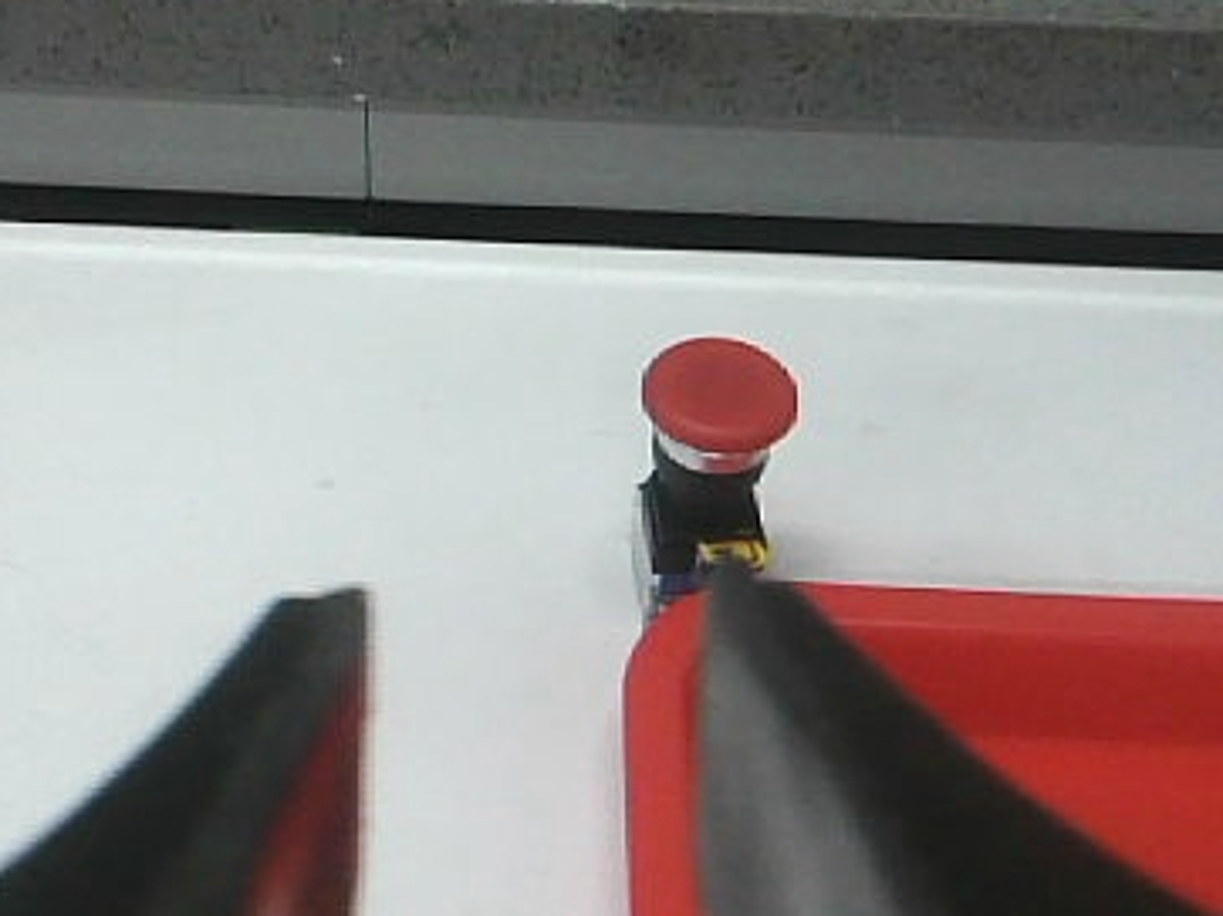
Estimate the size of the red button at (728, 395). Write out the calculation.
True size ≈ 3.7 cm
Edge pixels: (643, 395), (795, 395)
Size in pixels = 795 - 643 = 152 px
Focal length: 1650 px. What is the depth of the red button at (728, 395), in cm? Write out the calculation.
Depth = focal length * true size / size in pixels = 1650 * 3.7 / 152 = 40.2 cm
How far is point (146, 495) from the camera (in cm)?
47.1
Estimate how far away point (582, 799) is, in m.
0.400
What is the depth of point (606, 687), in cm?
42.6
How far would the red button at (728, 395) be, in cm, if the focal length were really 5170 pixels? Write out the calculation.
Depth = focal length * true size / size in pixels = 5170 * 3.7 / 152 = 125.8 cm
